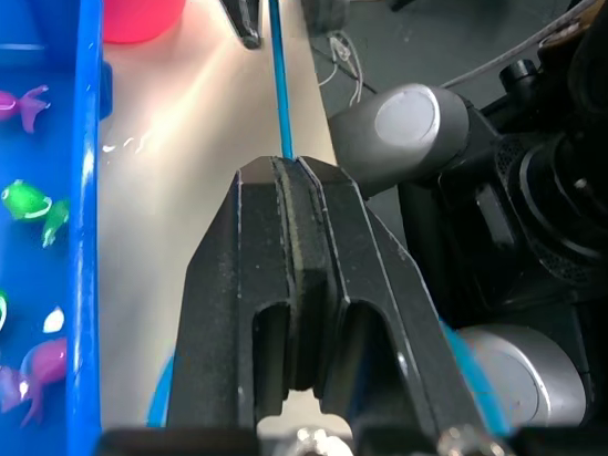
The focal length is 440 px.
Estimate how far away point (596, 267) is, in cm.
31.9
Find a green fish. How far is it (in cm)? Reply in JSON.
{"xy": [29, 205], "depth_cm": 22.0}
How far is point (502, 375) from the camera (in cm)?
33.5
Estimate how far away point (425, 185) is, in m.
0.456
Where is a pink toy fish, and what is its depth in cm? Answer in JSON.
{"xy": [43, 368], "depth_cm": 19.2}
